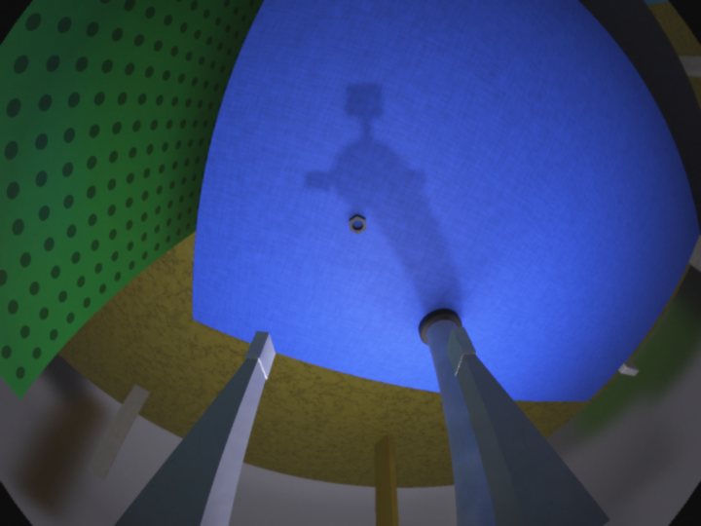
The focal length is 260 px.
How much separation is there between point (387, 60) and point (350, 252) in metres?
0.31

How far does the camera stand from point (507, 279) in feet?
1.45

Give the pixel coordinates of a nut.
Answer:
(355, 229)

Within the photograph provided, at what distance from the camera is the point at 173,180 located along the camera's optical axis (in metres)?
0.58

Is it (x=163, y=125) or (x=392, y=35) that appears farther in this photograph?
(x=163, y=125)

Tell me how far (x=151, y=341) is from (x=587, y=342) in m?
2.81

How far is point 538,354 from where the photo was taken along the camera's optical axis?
548 mm

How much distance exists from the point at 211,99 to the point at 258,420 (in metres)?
2.67

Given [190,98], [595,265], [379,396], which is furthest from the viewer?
[379,396]

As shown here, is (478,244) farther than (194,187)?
No

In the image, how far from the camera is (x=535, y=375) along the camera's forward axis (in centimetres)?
59.6

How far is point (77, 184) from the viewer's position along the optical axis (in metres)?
0.25

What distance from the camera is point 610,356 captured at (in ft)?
1.95

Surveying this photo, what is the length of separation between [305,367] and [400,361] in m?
1.33

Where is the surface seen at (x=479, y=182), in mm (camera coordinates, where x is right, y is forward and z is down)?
(207, 362, -129)

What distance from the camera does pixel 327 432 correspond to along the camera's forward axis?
7.191 ft

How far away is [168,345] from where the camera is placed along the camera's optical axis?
170.8 cm

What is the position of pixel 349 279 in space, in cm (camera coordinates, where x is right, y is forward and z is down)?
(-0.3, 44.9, 2.8)
